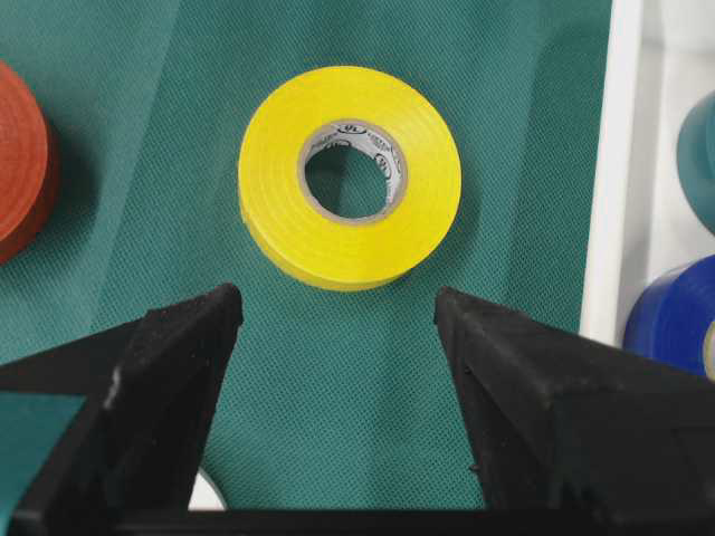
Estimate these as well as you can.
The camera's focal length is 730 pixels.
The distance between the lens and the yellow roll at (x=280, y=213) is 9.0 inches.
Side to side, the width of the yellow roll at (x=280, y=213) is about 2.9 inches.
